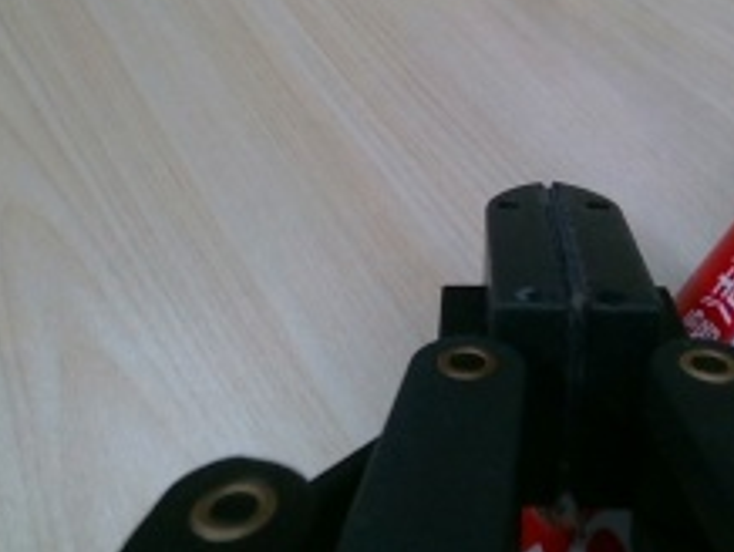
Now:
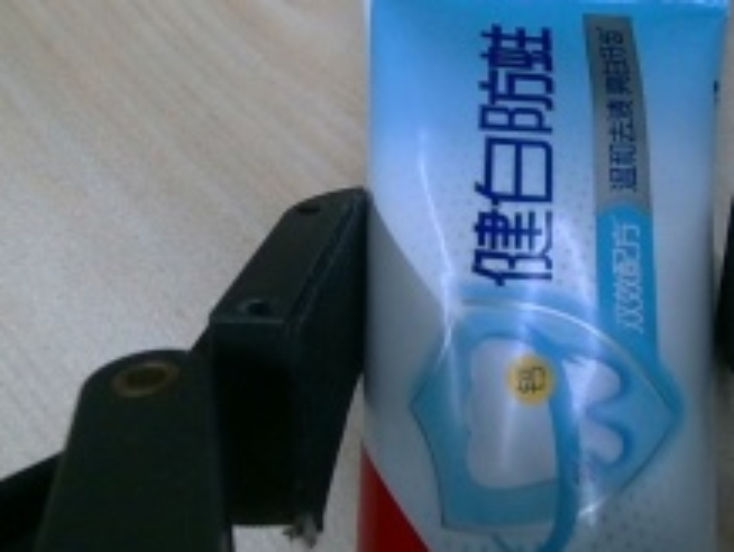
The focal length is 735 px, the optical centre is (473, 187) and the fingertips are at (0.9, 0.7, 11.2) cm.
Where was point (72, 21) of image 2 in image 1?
out of view
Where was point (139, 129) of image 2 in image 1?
[610, 34]
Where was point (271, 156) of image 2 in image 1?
[717, 50]
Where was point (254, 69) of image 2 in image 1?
out of view
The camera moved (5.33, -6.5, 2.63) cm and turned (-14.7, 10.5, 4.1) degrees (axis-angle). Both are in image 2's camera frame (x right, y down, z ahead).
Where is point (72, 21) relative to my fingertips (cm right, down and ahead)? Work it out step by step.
In image 1: out of view, so can't triangulate
Estimated depth ≈ 12.8 cm
Right of the camera = (x - centre x) × depth / focal length = (72 - 473) × 12.8 / 735 = -7.0 cm
Down from the camera = (y - centre y) × depth / focal length = (21 - 187) × 12.8 / 735 = -2.9 cm
Offset = (right, down, depth) - fingertips = (-7.0, -2.9, 12.8) - (0.9, 0.7, 11.2) = (-7.9, -3.6, 1.6) cm
Would the fingertips close on that exact spot? no
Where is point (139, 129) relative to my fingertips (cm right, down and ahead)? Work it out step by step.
In image 1: (610, 34)
Lens distortion: small
Without the rotation = (610, 34) rotated by (14.7, -10.5, -4.1) degrees = (460, -180)
Parallax in x = 460 - 139 = 321 px
Pixels from centre = 460 - 473 = -13 px
Depth = (focal length × move right - pixels from centre × move ahead) / parallax = (735 × 5.33 - (-13) × 2.63) / 321 = (3917.55 - (-34.19)) / 321 = 3951.74 / 321 = 12.3 cm
Right of the camera = (x - centre x) × depth / focal length = (139 - 473) × 12.3 / 735 = -5.6 cm
Down from the camera = (y - centre y) × depth / focal length = (129 - 187) × 12.3 / 735 = -1.0 cm
Offset = (right, down, depth) - fingertips = (-5.6, -1.0, 12.3) - (0.9, 0.7, 11.2) = (-6.5, -1.7, 1.1) cm
Would the fingertips close on that exact spot? no
